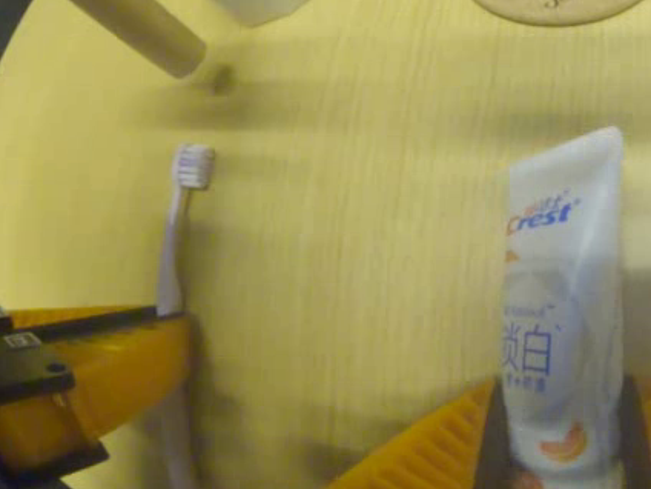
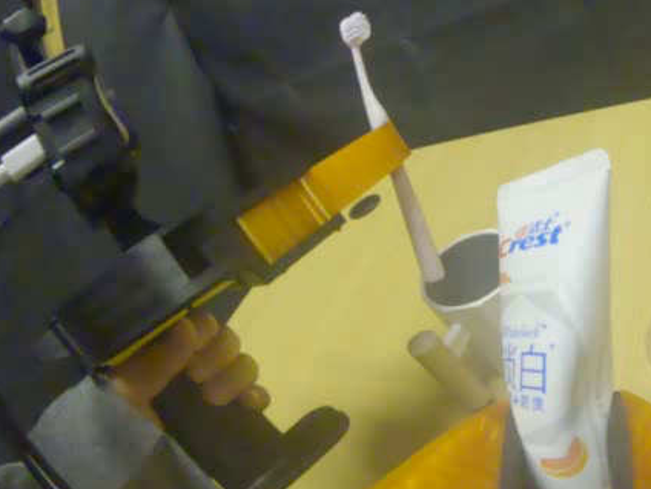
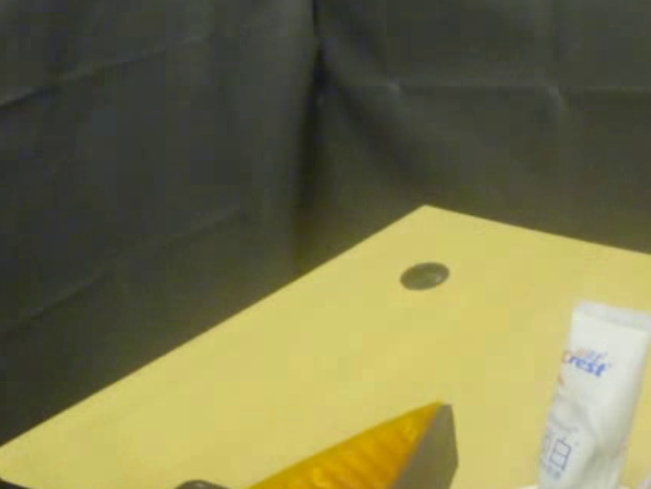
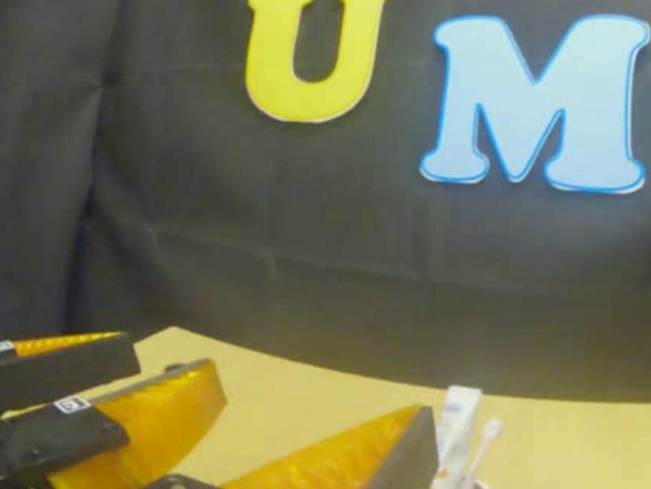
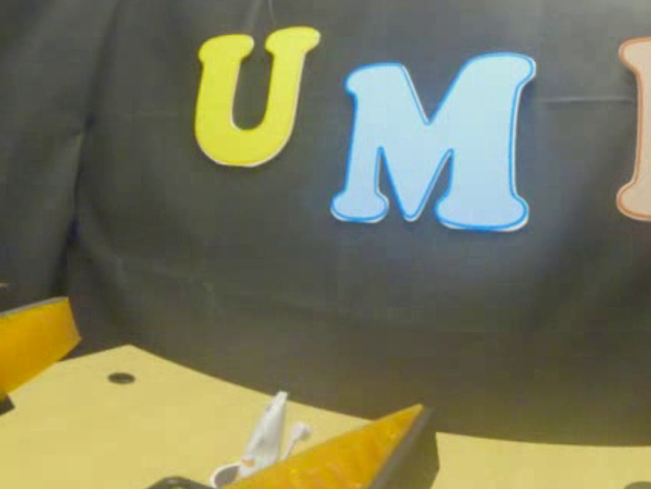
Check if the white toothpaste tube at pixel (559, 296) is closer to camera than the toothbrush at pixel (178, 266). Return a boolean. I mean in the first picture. true
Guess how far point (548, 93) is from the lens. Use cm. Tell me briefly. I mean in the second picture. Roughly 70.3 cm.
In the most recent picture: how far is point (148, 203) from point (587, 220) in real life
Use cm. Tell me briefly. Close to 102.8 cm.
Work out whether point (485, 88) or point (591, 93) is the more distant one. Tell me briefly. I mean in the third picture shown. Farther: point (485, 88)
